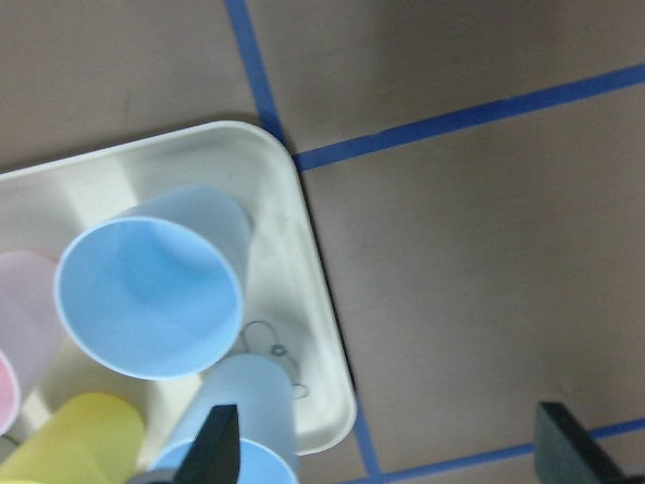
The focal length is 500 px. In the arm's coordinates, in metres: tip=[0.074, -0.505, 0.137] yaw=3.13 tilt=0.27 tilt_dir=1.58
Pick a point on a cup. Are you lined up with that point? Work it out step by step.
Cup: at (148, 282)
Where the gripper would land: (370, 239)
Gap right in the image: about -0.120 m
Gap up in the image: about -0.010 m
Image right, in the arm's axes = (cos(yaw), sin(yaw)) = (cos(3.13), sin(3.13)) = (-1.000, 0.012)
Image up, in the arm's axes = (-sin(yaw), cos(yaw)) = (-0.012, -1.000)
Move = gap right * image right + gap up * image up = -0.120 * (-1.000, 0.012) + (-0.010) * (-0.012, -1.000) = (0.120, 0.009) m
Target = tip + move = (0.074, -0.505) + (0.120, 0.009) = (0.194, -0.496) m
Length of the move = sqrt(0.120^2 + 0.009^2) = 0.120 m
Lined up (within 0.02 m)? 0.120 >= 0.02, so no
